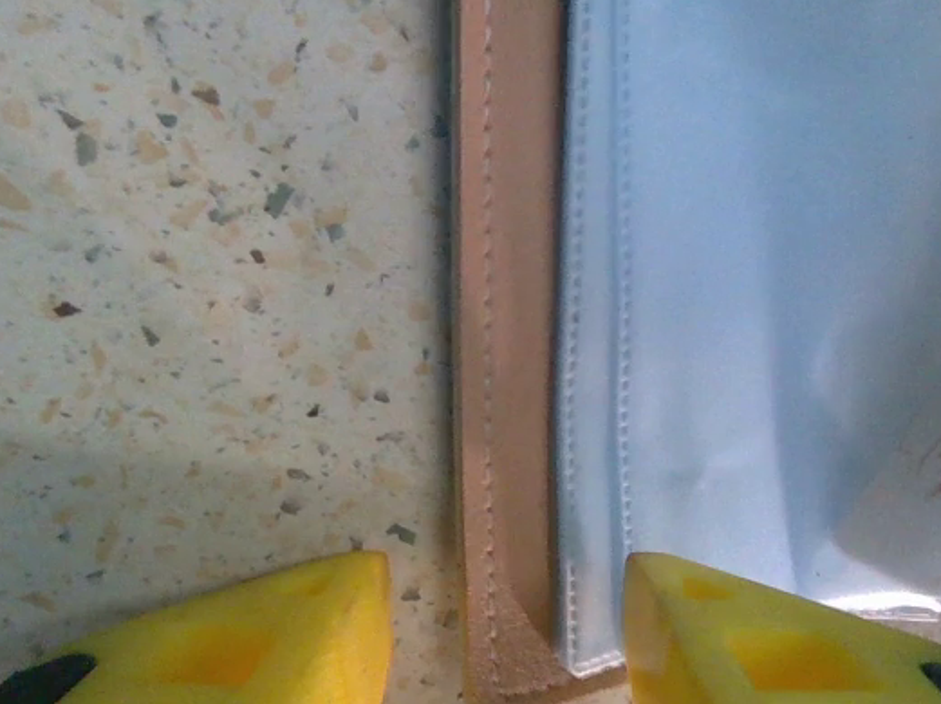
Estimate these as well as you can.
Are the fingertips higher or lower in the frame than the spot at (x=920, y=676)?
higher
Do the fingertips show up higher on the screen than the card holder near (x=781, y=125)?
no
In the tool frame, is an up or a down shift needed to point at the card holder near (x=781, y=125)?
up
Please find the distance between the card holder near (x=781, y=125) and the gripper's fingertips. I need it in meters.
0.074
